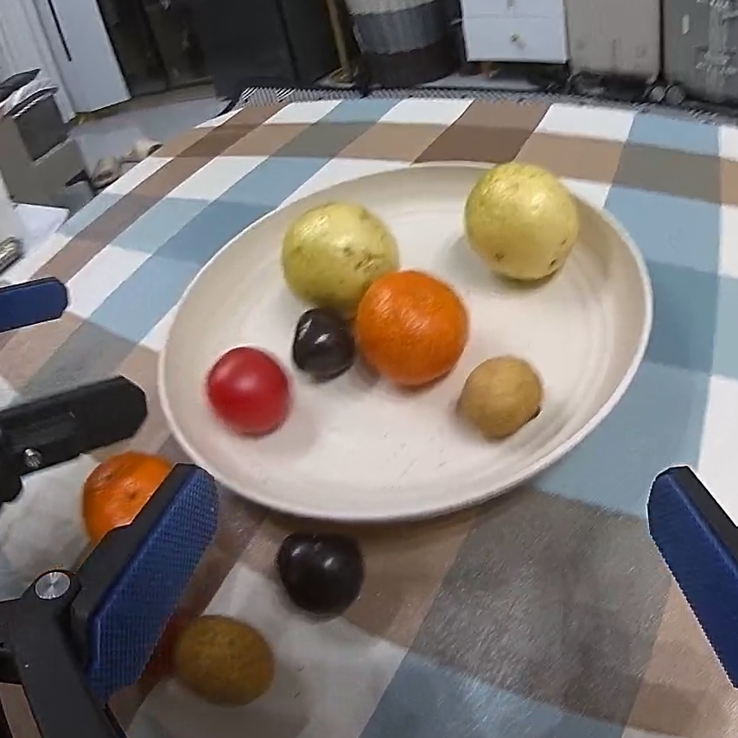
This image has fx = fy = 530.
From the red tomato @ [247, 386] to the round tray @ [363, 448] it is 5 cm.
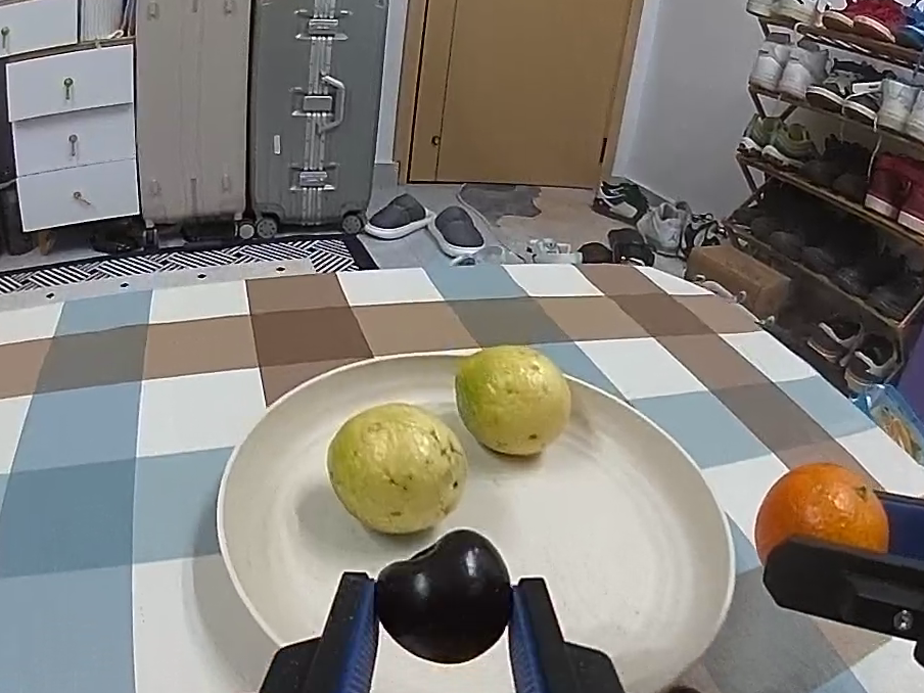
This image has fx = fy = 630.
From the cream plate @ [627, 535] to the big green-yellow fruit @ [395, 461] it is 12 cm.
